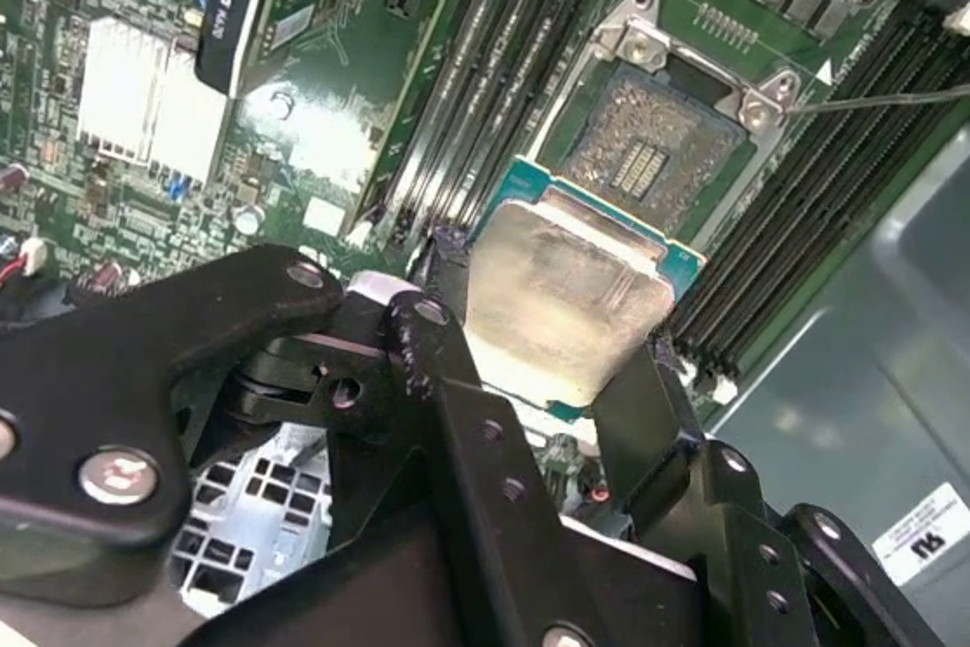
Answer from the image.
the heatsink at <145, 110> real width ... 45 mm
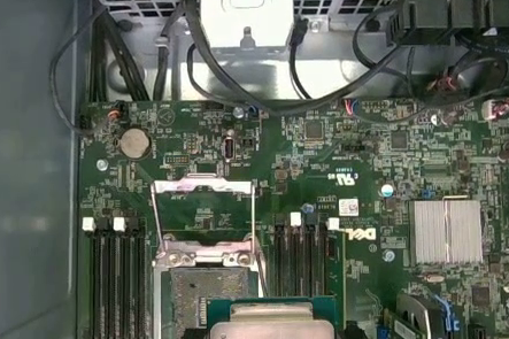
the finned silver heatsink at <447, 226> real width ... 46 mm
